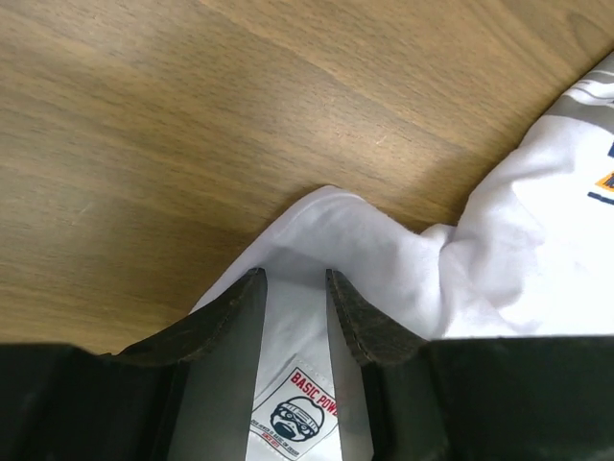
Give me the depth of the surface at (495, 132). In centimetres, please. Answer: 16.7 centimetres.
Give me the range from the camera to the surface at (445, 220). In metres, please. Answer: 0.175 metres.
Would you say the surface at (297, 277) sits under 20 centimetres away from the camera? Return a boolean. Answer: True
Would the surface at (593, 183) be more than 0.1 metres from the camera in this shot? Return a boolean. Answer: True
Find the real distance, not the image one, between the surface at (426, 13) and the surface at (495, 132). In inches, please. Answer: 2.4 inches.
